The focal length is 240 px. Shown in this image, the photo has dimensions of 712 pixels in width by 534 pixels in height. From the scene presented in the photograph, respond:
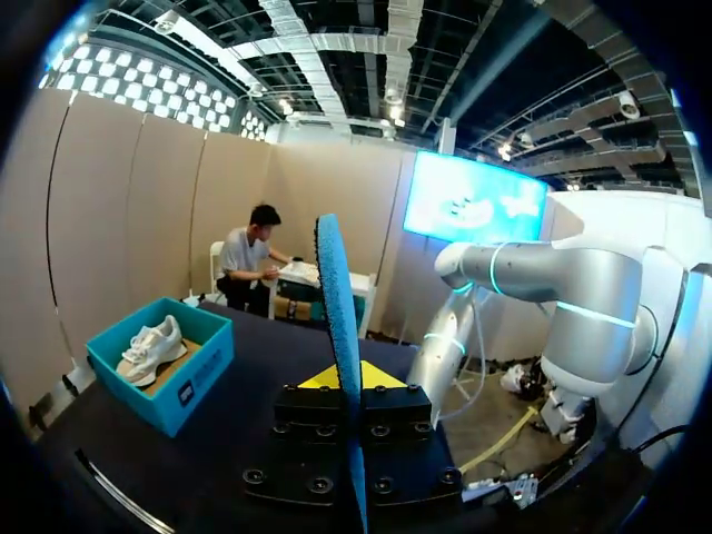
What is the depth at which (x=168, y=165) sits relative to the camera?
138.8cm

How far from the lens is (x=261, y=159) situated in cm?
227.3

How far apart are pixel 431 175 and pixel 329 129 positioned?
237.23 inches

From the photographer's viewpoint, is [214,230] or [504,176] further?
[214,230]

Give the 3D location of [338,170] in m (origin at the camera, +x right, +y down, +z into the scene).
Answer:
(-0.148, -0.976, 2.111)

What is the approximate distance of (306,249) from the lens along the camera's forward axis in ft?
7.776

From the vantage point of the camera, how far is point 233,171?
205.3 centimetres

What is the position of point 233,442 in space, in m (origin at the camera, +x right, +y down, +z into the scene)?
(-0.266, 0.374, 0.366)

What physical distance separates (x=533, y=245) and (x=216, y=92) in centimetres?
663.8

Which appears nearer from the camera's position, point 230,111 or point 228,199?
point 228,199

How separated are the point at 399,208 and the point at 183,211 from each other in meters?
2.039

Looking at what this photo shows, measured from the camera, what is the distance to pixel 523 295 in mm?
300

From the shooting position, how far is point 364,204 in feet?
6.944

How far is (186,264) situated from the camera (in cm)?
191.9

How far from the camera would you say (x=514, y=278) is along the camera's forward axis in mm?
307

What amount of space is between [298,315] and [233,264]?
2.152 ft

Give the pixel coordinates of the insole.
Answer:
[336,323]

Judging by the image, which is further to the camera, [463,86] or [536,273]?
[463,86]
